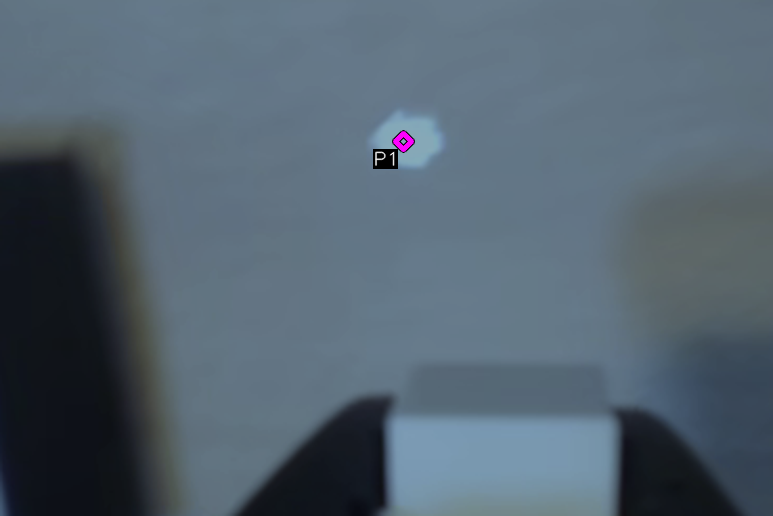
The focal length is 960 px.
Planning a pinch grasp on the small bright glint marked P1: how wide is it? 1.5 centimeters
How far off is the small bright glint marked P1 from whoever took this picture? 19.0 centimeters
